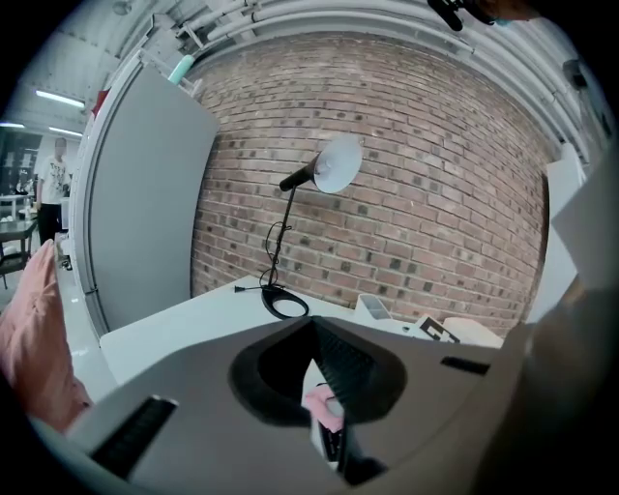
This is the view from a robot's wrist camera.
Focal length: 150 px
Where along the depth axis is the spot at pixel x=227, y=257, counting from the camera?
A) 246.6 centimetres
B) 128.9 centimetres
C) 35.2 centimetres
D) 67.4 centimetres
D
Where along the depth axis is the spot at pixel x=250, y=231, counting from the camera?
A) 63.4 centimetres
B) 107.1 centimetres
A
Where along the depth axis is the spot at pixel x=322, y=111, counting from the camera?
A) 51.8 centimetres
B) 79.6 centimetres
A
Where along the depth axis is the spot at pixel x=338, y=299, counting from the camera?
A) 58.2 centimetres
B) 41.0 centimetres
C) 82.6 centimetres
A
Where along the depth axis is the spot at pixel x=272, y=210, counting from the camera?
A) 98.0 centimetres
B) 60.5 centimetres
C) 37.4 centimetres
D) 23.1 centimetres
B
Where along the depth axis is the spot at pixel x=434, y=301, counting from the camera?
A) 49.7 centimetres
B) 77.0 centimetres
A
